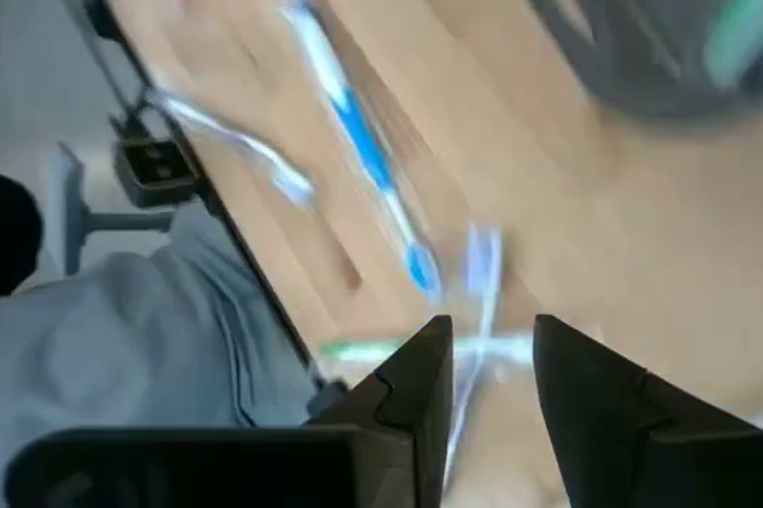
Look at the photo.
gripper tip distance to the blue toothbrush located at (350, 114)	17.6 centimeters
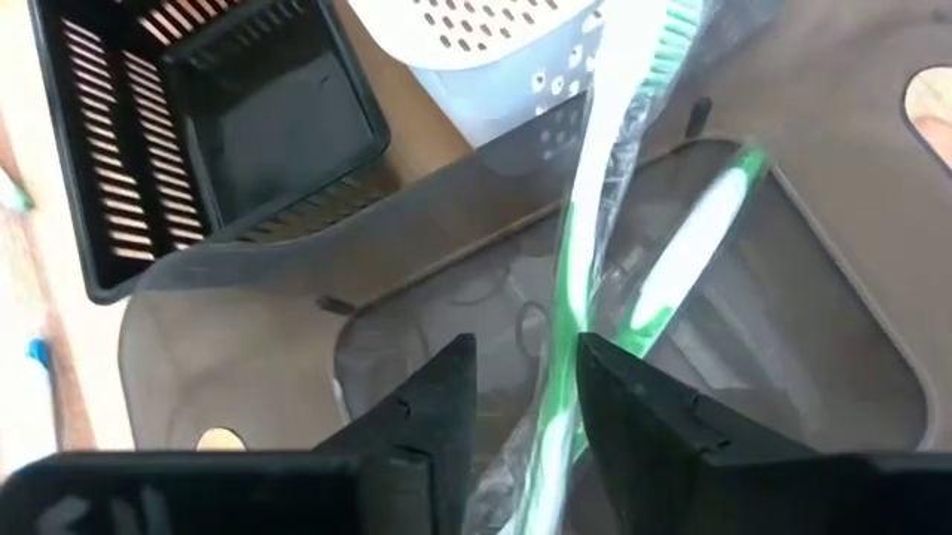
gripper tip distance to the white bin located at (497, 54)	6.4 centimeters
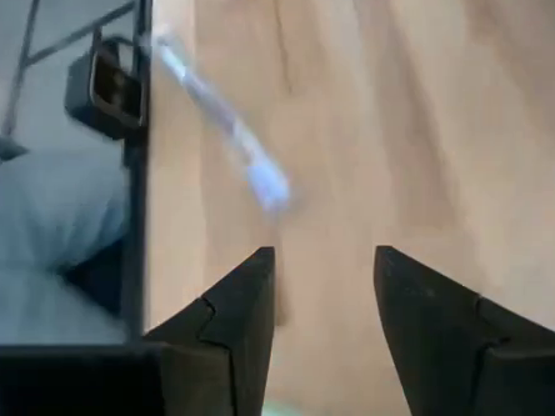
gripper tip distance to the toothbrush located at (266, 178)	11.8 centimeters
